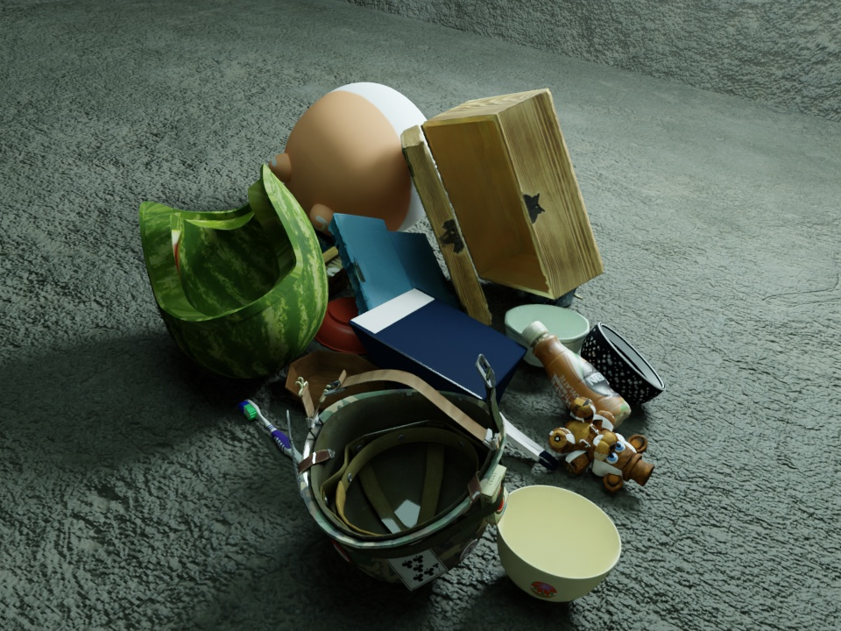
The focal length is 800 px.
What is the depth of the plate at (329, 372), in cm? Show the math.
Opposite edges: (287, 390), (371, 363)
Real span ≈ 11.1 cm
Span in pixels = √((371 − 287)² + (390 − 363)²) = 88 px
Distance = focal length × real span / span in pixels = 800 × 11.1 / 88 = 100.9 cm
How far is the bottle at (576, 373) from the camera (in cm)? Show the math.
Opposite edges: (523, 329), (619, 425)
Real span ≈ 17.3 cm
Span in pixels = √((619 − 523)² + (425 − 329)²) = 136 px
Distance = focal length × real span / span in pixels = 800 × 17.3 / 136 = 101.8 cm
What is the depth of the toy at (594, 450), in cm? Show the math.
Opposite edges: (560, 427), (645, 484)
Real span ≈ 12.0 cm
Span in pixels = √((645 − 560)² + (484 − 427)²) = 102 px
Distance = focal length × real span / span in pixels = 800 × 12.0 / 102 = 94.1 cm
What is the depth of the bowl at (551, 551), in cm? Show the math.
Opposite edges: (497, 543), (621, 543)
Real span ≈ 12.1 cm
Span in pixels = 621 − 497 = 124 px
Distance = focal length × real span / span in pixels = 800 × 12.1 / 124 = 78.1 cm
